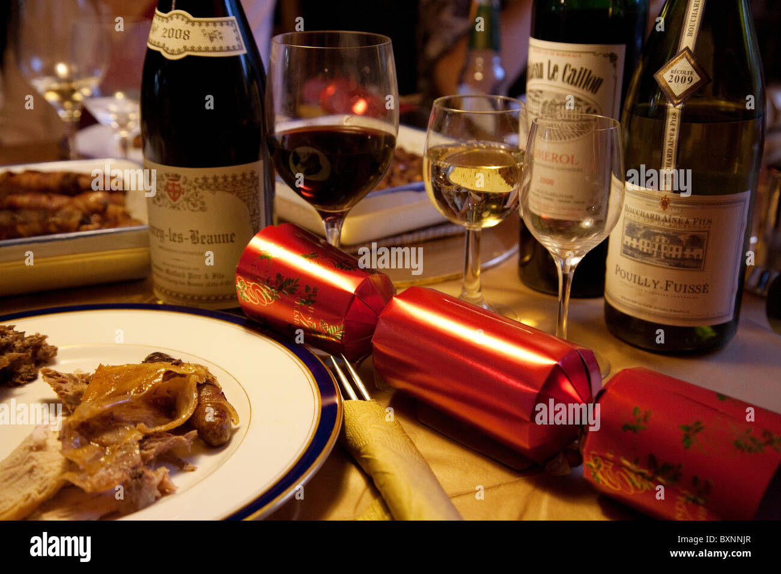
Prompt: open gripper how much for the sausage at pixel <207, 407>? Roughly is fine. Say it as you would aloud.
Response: two centimetres

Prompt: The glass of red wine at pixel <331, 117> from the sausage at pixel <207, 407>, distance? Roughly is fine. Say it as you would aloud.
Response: twenty-one centimetres

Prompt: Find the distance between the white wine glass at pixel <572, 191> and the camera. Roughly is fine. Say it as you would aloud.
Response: sixty-one centimetres

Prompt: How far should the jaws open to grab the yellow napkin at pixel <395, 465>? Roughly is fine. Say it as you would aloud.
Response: four centimetres

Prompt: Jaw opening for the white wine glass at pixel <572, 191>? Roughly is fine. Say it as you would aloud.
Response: five centimetres

